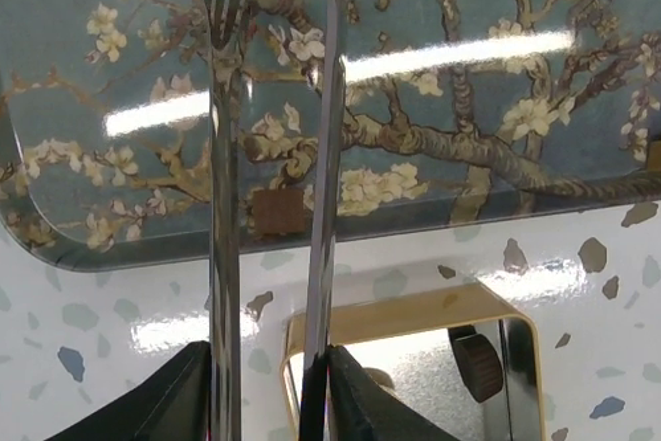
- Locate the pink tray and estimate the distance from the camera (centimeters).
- no pink tray in this image
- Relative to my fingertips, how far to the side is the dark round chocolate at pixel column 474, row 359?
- right: 9.8 cm
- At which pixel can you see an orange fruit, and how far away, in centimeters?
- not in frame
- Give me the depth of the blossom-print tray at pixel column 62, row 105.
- 24.8 cm
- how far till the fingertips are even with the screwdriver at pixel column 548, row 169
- no screwdriver in view
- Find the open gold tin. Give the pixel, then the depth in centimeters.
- column 394, row 323, 24.2 cm
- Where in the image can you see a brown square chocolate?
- column 278, row 212
